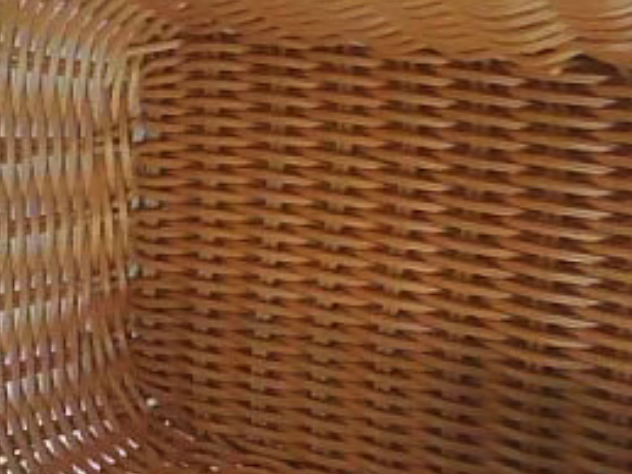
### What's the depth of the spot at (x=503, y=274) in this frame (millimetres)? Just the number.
309

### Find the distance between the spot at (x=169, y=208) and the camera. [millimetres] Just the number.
370

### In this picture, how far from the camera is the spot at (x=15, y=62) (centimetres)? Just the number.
35.1

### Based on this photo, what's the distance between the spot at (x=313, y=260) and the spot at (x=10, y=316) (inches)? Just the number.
3.7

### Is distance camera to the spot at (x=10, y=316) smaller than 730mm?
Yes

